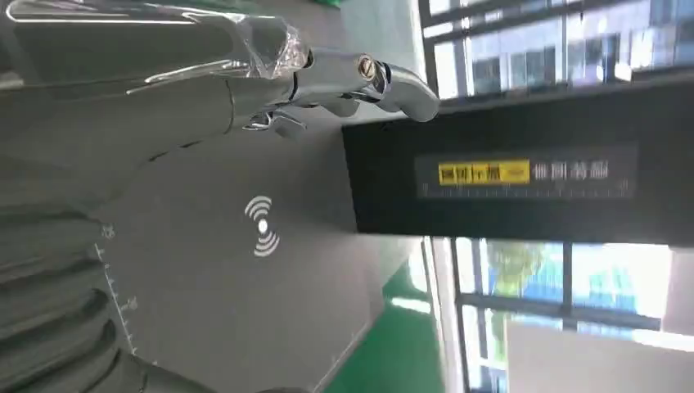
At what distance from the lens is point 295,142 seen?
15.67 inches

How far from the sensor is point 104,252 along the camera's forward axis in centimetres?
22.2
